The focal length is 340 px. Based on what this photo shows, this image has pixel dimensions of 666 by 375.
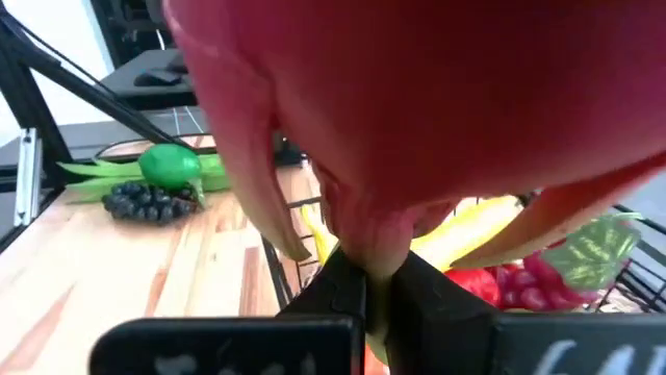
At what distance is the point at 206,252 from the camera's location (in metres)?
0.424

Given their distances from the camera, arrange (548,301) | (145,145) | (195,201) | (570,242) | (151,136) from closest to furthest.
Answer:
(570,242)
(548,301)
(195,201)
(151,136)
(145,145)

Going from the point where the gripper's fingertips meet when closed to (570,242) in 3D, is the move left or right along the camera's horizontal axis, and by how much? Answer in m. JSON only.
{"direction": "right", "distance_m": 0.147}

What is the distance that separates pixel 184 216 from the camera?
19.11 inches

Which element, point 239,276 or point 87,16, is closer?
point 239,276

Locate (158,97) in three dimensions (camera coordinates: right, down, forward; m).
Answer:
(-0.455, -0.226, 0.843)

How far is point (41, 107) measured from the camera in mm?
506

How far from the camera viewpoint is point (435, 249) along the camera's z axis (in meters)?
0.277

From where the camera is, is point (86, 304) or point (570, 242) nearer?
point (570, 242)

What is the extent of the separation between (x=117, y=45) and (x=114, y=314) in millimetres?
3440

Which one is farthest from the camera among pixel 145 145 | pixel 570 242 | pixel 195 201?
pixel 145 145

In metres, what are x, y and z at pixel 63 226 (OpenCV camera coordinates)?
(-0.389, 0.056, 0.470)

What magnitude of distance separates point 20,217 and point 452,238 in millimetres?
592

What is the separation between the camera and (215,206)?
506 mm

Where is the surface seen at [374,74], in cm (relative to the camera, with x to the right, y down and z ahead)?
(0.5, -1.8, 5.3)

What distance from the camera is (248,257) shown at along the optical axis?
1.358 ft

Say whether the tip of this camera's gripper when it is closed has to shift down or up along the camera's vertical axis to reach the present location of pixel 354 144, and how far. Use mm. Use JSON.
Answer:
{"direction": "up", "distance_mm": 26}

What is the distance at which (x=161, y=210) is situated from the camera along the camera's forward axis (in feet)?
1.507

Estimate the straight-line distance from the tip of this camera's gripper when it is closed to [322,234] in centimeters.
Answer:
17.6

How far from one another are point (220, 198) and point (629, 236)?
1.591 ft

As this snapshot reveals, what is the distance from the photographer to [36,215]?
0.496 metres

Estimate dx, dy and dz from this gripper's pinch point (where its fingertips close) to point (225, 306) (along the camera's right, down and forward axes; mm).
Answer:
(-131, 108, 244)

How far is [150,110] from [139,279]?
2.082ft

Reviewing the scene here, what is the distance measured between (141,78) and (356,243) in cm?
97.6

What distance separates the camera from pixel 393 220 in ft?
0.245

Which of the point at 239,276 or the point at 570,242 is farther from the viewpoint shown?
the point at 239,276

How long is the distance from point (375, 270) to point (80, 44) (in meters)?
3.622
